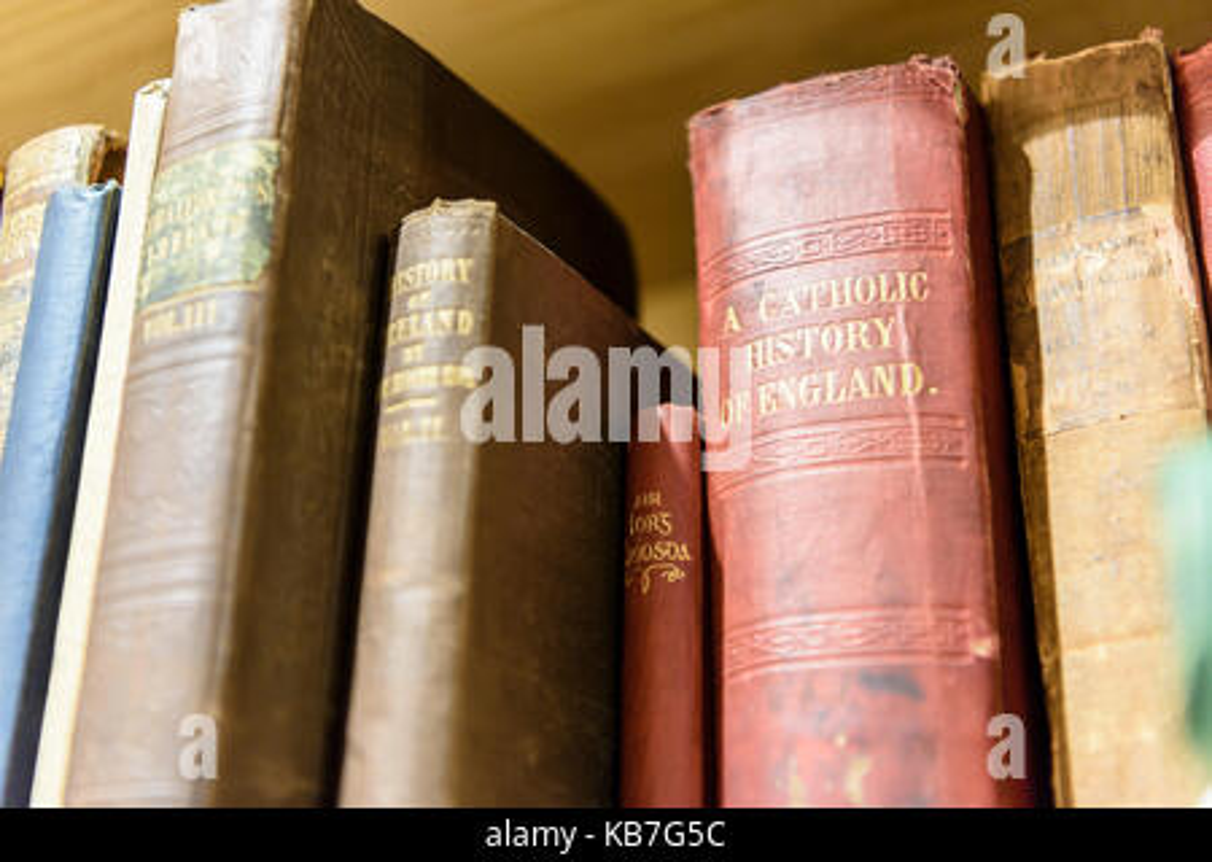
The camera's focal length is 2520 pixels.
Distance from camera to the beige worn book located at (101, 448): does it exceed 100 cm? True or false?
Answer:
False
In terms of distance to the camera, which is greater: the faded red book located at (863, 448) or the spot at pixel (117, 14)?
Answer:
spot at pixel (117, 14)
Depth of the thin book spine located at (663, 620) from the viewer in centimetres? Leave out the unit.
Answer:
74.6
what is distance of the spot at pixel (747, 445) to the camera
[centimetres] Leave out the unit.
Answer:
73.6
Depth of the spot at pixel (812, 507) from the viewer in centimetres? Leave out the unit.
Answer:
71.6
